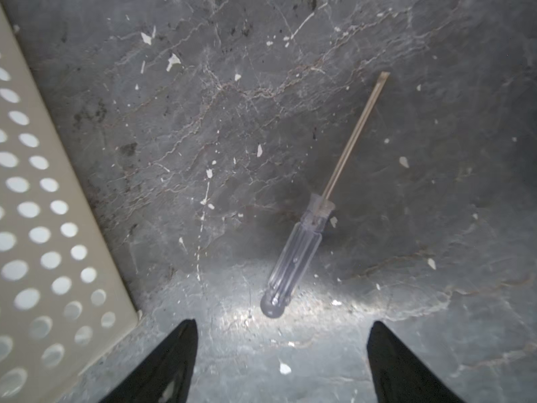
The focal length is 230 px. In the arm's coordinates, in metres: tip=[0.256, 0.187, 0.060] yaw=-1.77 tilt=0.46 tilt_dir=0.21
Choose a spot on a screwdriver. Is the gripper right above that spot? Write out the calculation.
Screwdriver: pixel (295, 258)
Spot straight below the gripper: (306, 282)
Error right in the picture ≈ -0.007 m
Error up in the picture ≈ 0.015 m
Picture right, in the arm's axes = (cos(yaw), sin(yaw)) = (cos(-1.77), sin(-1.77)) = (-0.198, -0.980)
Picture up, in the arm's axes = (-sin(yaw), cos(yaw)) = (0.980, -0.198)
Move = error right · picture right + error up · picture up = -0.007 · (-0.198, -0.980) + 0.015 · (0.980, -0.198) = (0.016, 0.004) m
New position = tip + move = (0.256, 0.187) + (0.016, 0.004) = (0.272, 0.191) m
Distance to move = √(0.016² + 0.004²) = 0.016 m
Lined up (within 0.02 m)? 0.016 < 0.02, so yes
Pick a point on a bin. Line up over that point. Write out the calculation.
Bin: pixel (27, 209)
Spot straight below the gripper: (306, 282)
Error right in the picture ≈ -0.154 m
Error up in the picture ≈ 0.044 m
Picture right, in the arm's axes = (cos(yaw), sin(yaw)) = (cos(-1.77), sin(-1.77)) = (-0.198, -0.980)
Picture up, in the arm's axes = (-sin(yaw), cos(yaw)) = (0.980, -0.198)
Move = error right · picture right + error up · picture up = -0.154 · (-0.198, -0.980) + 0.044 · (0.980, -0.198) = (0.074, 0.142) m
New position = tip + move = (0.256, 0.187) + (0.074, 0.142) = (0.330, 0.329) m
Distance to move = √(0.074² + 0.142²) = 0.160 m
Lined up before moving (within 0.02 m)? 0.160 ≥ 0.02, so no
